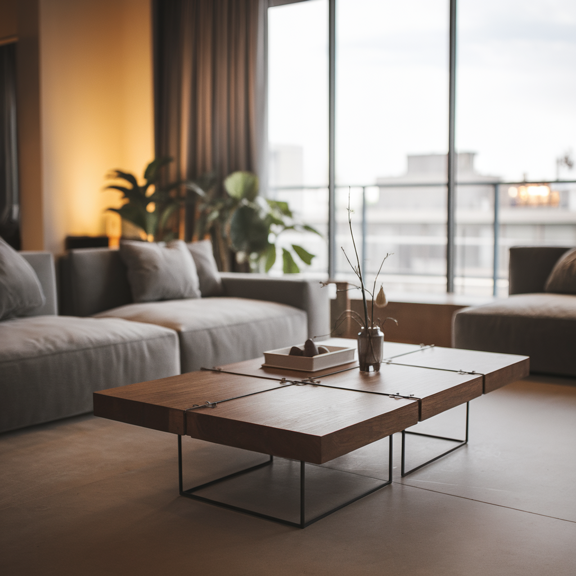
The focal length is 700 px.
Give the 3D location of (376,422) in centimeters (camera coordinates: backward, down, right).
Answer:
(-177, 34, 22)

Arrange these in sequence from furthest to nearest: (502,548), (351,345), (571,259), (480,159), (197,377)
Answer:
(480,159) → (571,259) → (351,345) → (197,377) → (502,548)

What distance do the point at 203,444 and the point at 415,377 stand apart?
31.7 inches

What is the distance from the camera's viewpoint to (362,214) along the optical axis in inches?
229

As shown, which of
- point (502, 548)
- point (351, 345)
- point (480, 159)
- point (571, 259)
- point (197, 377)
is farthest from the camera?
point (480, 159)

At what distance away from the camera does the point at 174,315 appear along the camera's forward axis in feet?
11.0

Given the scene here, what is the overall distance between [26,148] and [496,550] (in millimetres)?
5017

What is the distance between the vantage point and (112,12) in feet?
19.9

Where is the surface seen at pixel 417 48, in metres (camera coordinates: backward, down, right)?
(-5.36, -1.83, 0.99)

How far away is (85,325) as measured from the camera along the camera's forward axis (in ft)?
9.84

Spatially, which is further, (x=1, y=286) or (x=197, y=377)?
(x=1, y=286)

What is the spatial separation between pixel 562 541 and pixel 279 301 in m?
2.46

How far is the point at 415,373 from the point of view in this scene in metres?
2.31

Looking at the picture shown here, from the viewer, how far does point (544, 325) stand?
3.54 m

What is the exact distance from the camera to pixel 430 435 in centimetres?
260

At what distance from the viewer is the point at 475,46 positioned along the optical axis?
513cm

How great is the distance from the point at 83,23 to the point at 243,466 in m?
4.71

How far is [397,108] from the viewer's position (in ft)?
18.0

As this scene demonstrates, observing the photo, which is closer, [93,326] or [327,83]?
[93,326]

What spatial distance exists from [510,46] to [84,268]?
3464 millimetres

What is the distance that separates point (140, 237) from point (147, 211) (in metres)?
0.51

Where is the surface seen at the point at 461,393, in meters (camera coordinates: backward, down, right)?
(-2.14, 0.32, 0.53)

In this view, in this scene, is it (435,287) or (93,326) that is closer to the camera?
(93,326)
